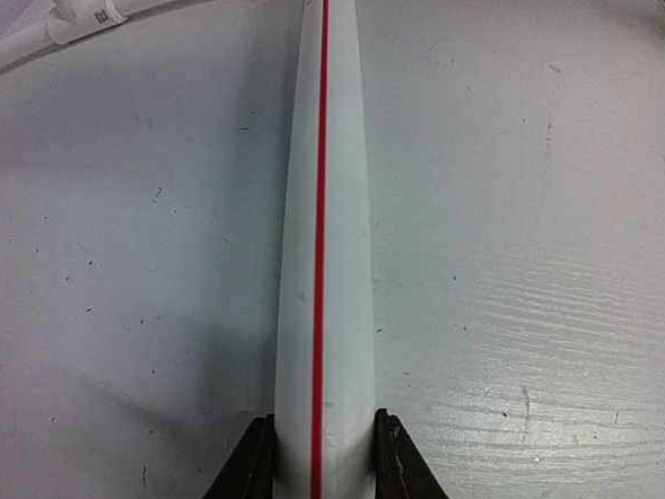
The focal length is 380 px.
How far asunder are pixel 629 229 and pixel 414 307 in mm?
90

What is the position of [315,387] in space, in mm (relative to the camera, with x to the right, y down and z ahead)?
(-4, 34, 92)

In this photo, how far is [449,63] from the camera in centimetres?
16.1

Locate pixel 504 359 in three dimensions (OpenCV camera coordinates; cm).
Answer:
(5.2, 3.3, 10.5)

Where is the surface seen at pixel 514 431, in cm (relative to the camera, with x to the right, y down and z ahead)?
(5.3, 5.4, 9.6)

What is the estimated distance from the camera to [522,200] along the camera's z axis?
0.13 metres

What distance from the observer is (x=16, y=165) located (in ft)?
0.57

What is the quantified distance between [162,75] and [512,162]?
0.18 metres

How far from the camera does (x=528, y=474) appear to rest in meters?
0.09

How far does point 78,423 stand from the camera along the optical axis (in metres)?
0.11

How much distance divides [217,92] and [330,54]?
0.06 meters

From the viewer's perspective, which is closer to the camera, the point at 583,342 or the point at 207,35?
the point at 583,342

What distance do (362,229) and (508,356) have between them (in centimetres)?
6.0

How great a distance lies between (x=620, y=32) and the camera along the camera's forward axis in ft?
0.54

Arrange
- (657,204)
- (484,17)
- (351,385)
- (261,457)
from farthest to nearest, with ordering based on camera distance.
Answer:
(484,17), (657,204), (351,385), (261,457)

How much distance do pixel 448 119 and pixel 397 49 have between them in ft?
0.17

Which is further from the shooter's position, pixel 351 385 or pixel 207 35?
pixel 207 35

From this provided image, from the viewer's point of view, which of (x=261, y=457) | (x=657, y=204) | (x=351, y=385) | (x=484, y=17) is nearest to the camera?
(x=261, y=457)

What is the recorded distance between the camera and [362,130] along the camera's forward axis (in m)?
0.14

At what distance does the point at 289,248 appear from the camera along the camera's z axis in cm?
11.7

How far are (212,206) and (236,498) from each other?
107 mm

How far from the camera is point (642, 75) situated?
14.8cm
